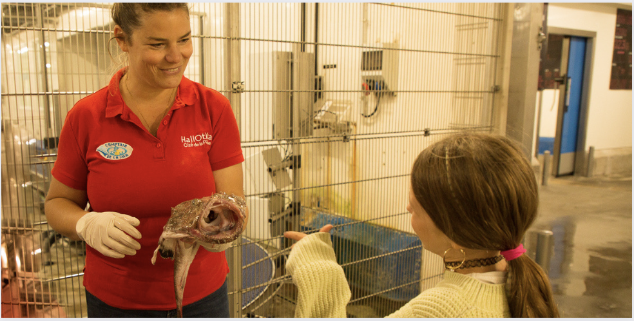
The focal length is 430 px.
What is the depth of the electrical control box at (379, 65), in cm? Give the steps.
Endpoints: (383, 43), (383, 92)
Physical size ≈ 29.8 cm
Size in the image = 92 − 43 = 49 px
Depth = focal length × physical size / size in the image = 430 × 29.8 / 49 = 261.5 cm
